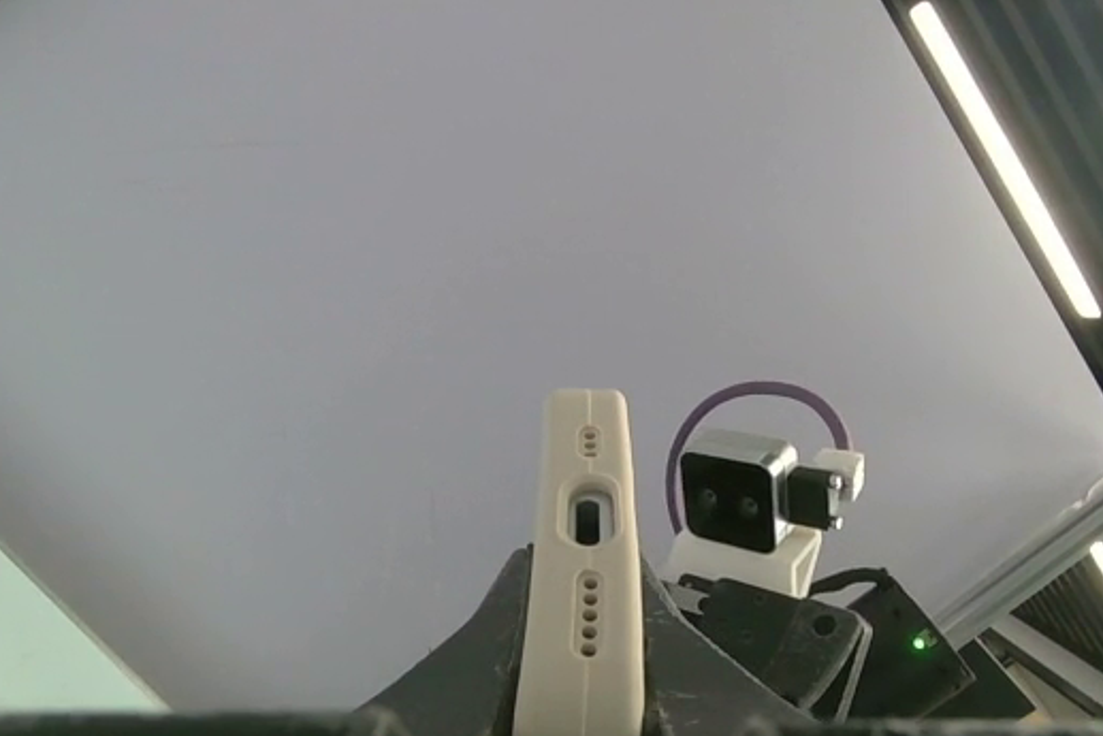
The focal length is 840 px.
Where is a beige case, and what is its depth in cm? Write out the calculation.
Location: (579, 696)
Edges: (524, 646), (641, 652)
Size in pixels = sqrt((641 - 524)**2 + (652 - 646)**2) = 117 px
Physical size ~ 1.3 cm
Depth = focal length * physical size / size in pixels = 840 * 1.3 / 117 = 9.3 cm
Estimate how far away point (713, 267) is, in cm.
82.4
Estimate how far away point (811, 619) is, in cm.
30.0
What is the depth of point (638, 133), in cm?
79.2
